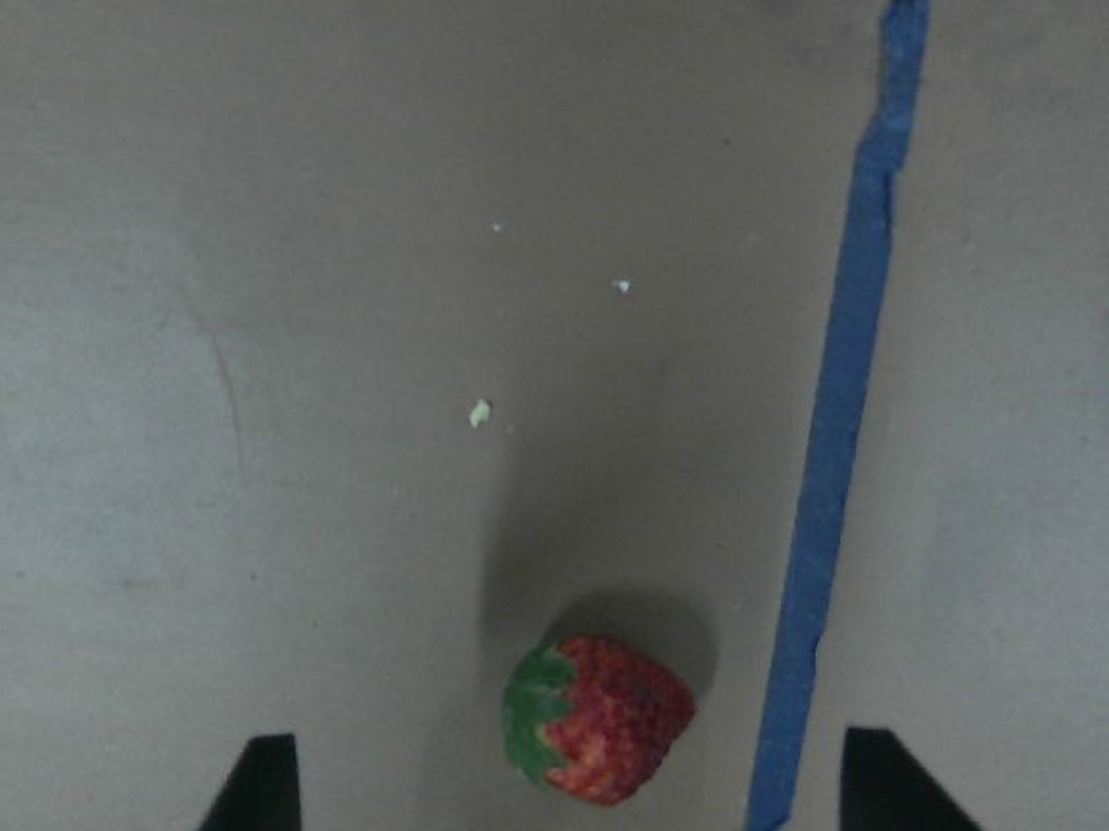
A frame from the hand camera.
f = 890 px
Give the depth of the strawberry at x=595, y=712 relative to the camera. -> approximately 16.5 cm
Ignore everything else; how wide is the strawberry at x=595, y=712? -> approximately 3.2 cm
